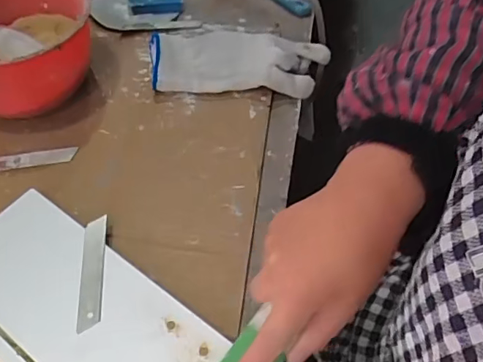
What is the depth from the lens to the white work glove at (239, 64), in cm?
54.2
